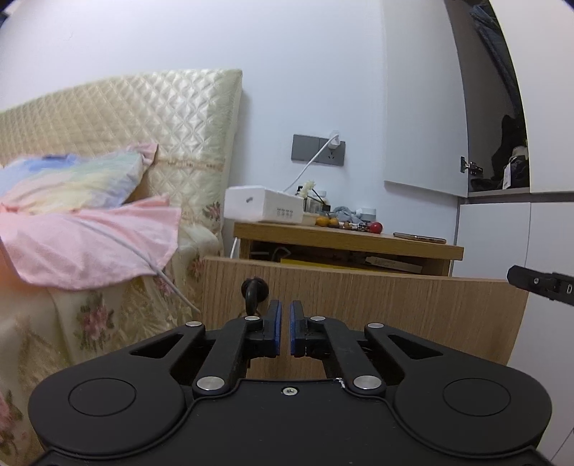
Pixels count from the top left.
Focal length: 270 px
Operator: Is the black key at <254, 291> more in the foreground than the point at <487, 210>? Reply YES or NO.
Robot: YES
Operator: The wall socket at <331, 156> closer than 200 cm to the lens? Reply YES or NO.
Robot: YES
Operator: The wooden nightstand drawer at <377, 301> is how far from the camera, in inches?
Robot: 9.0 in
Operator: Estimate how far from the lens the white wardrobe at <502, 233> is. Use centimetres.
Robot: 61.0 cm
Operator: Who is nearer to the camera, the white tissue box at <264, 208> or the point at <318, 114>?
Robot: the white tissue box at <264, 208>
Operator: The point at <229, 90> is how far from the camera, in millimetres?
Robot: 701 mm
